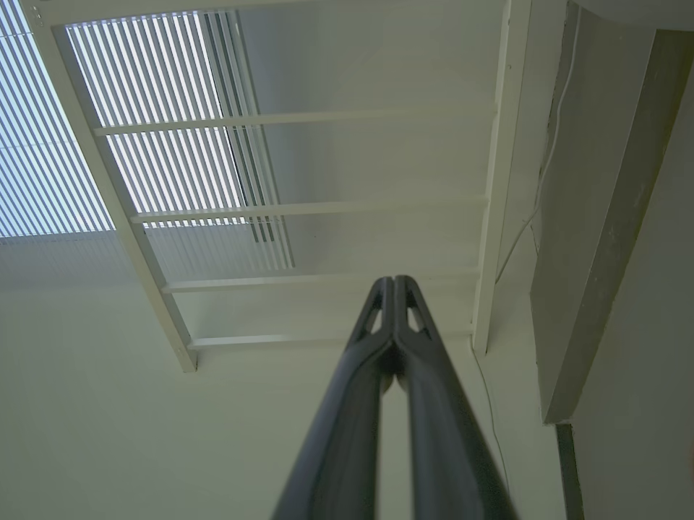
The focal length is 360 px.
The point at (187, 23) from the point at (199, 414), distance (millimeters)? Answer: 979mm
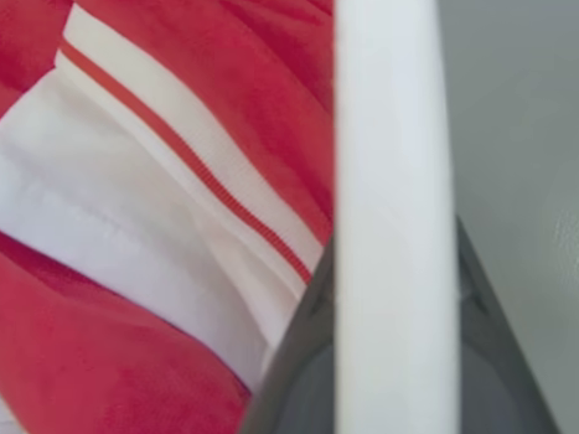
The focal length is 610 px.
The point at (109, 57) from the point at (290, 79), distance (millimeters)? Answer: 49mm
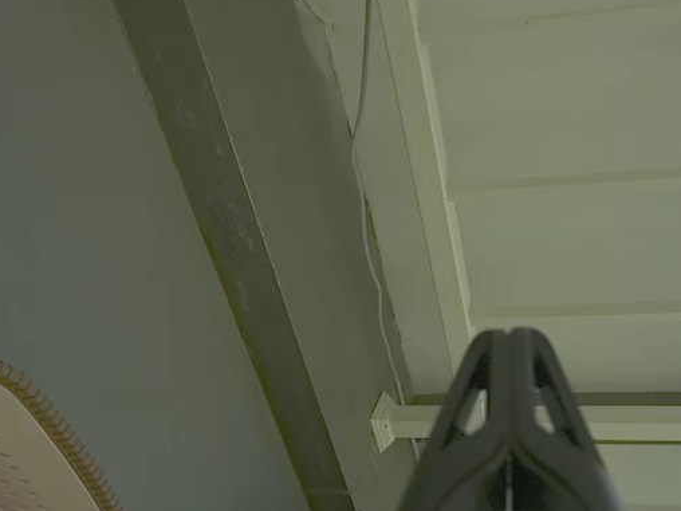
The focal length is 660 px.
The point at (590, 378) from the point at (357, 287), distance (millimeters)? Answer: 438mm
